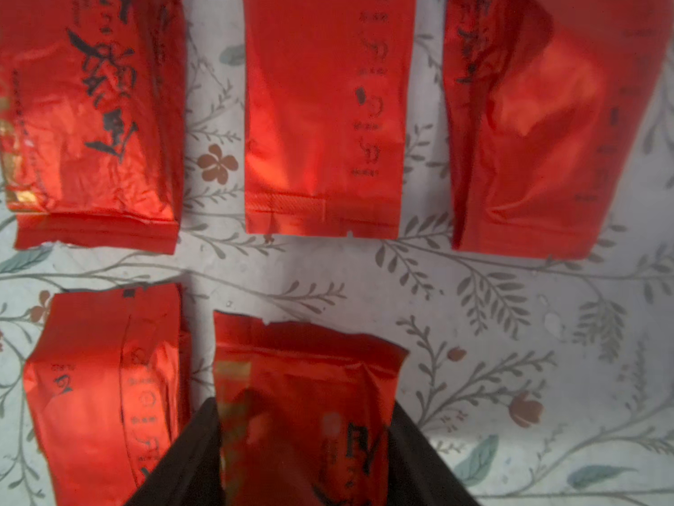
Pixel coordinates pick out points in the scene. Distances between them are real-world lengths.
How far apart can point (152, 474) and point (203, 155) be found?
92mm

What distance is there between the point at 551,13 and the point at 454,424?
12.7 cm

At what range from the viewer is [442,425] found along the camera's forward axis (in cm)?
12.3

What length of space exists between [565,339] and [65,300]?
18.9 centimetres

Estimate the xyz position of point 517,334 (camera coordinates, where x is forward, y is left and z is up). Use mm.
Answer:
(121, -65, -28)

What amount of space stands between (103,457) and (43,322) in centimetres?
5.6

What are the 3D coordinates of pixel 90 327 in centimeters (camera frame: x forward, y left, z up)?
(10.0, 9.1, -2.6)

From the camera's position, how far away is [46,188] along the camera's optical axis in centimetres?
8.6

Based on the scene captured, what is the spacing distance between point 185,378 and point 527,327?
129 mm

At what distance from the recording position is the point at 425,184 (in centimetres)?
11.4

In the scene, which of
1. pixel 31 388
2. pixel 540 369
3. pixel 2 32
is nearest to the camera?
pixel 2 32

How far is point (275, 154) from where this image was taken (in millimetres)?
100

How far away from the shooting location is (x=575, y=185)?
0.104 metres

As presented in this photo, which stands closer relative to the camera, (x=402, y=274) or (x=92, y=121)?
(x=92, y=121)

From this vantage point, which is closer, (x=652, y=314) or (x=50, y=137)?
(x=50, y=137)

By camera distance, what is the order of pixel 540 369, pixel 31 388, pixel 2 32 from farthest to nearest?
pixel 540 369 > pixel 31 388 > pixel 2 32

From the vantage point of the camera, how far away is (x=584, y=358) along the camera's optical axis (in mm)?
123

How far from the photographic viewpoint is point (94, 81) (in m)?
0.078

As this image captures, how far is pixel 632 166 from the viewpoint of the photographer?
118 mm

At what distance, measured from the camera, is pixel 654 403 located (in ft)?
0.414

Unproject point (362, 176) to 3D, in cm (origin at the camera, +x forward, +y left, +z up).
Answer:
(10.4, -0.8, 2.4)

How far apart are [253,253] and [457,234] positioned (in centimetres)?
7.0

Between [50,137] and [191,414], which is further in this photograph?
[191,414]
